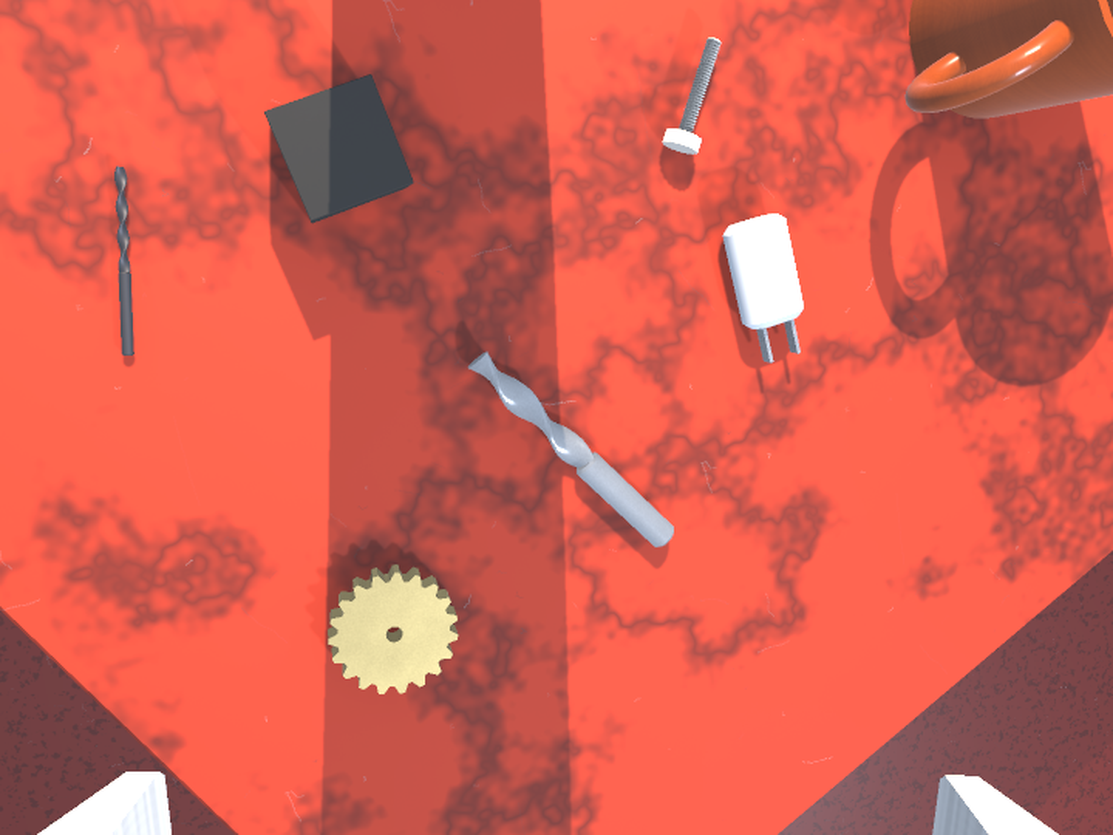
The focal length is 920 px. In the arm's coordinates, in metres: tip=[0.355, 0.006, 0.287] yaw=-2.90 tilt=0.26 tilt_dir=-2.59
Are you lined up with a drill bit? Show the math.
Drill bit: pixel (578, 455)
Spot straight below the gripper: (403, 446)
Offset right in the picture: about 0.069 m
Offset up in the picture: about -0.006 m
Picture right, in the arm's axes = (cos(yaw), sin(yaw)) = (cos(-2.90), sin(-2.90)) = (-0.971, -0.239)
Picture up, in the arm's axes = (-sin(yaw), cos(yaw)) = (0.239, -0.971)
Move = offset right * picture right + offset up * picture up = 0.069 * (-0.971, -0.239) + (-0.006) * (0.239, -0.971) = (-0.068, -0.011) m
New position = tip + move = (0.355, 0.006) + (-0.068, -0.011) = (0.287, -0.005) m
Length of the move = sqrt((-0.068)^2 + (-0.011)^2) = 0.069 m
Lined up (within 0.02 m)? 0.069 >= 0.02, so no
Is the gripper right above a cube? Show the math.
Cube: pixel (339, 147)
Spot straight below the gripper: (403, 446)
Offset right in the picture: about -0.020 m
Offset up in the picture: about 0.109 m
Picture right, in the arm's axes = (cos(yaw), sin(yaw)) = (cos(-2.90), sin(-2.90)) = (-0.971, -0.239)
Picture up, in the arm's axes = (-sin(yaw), cos(yaw)) = (0.239, -0.971)
Move = offset right * picture right + offset up * picture up = -0.020 * (-0.971, -0.239) + 0.109 * (0.239, -0.971) = (0.045, -0.101) m
New position = tip + move = (0.355, 0.006) + (0.045, -0.101) = (0.400, -0.095) m
Length of the move = sqrt(0.045^2 + (-0.101)^2) = 0.111 m
Lined up (within 0.02 m)? 0.111 >= 0.02, so no
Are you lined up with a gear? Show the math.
Gear: pixel (384, 611)
Spot straight below the gripper: (403, 446)
Offset right in the picture: about -0.011 m
Offset up in the picture: about -0.064 m
Picture right, in the arm's axes = (cos(yaw), sin(yaw)) = (cos(-2.90), sin(-2.90)) = (-0.971, -0.239)
Picture up, in the arm's axes = (-sin(yaw), cos(yaw)) = (0.239, -0.971)
Move = offset right * picture right + offset up * picture up = -0.011 * (-0.971, -0.239) + (-0.064) * (0.239, -0.971) = (-0.005, 0.065) m
New position = tip + move = (0.355, 0.006) + (-0.005, 0.065) = (0.350, 0.071) m
Length of the move = sqrt((-0.005)^2 + 0.065^2) = 0.065 m
Lined up (within 0.02 m)? 0.065 >= 0.02, so no
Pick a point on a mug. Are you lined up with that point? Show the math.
Mug: pixel (997, 31)
Spot straight below the gripper: (403, 446)
Offset right in the picture: about 0.215 m
Offset up in the picture: about 0.155 m
Picture right, in the arm's axes = (cos(yaw), sin(yaw)) = (cos(-2.90), sin(-2.90)) = (-0.971, -0.239)
Picture up, in the arm's axes = (-sin(yaw), cos(yaw)) = (0.239, -0.971)
Move = offset right * picture right + offset up * picture up = 0.215 * (-0.971, -0.239) + 0.155 * (0.239, -0.971) = (-0.172, -0.202) m
New position = tip + move = (0.355, 0.006) + (-0.172, -0.202) = (0.183, -0.196) m
Length of the move = sqrt((-0.172)^2 + (-0.202)^2) = 0.265 m
Lined up (within 0.02 m)? 0.265 >= 0.02, so no
